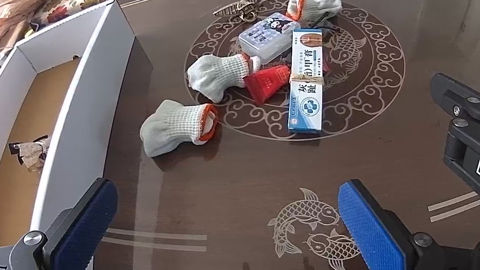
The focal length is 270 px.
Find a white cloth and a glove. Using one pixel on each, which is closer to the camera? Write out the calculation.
White cloth: at (309, 9), depth: about 42.3 cm
Glove: at (174, 124), depth: about 33.8 cm
Comparison: 33.8 < 42.3
Closer to the camera: glove
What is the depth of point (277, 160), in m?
0.316
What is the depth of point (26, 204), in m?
0.347
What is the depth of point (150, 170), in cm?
34.7
